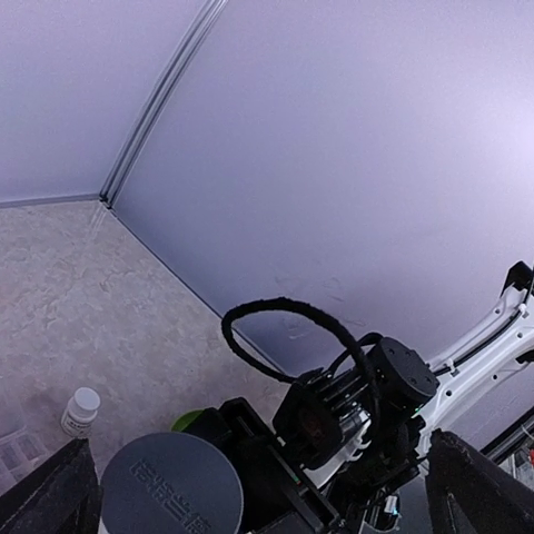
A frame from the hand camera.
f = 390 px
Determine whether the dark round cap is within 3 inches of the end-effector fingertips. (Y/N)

Y.

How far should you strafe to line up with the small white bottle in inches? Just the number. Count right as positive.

-7.1

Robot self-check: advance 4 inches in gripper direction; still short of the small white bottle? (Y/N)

Y.

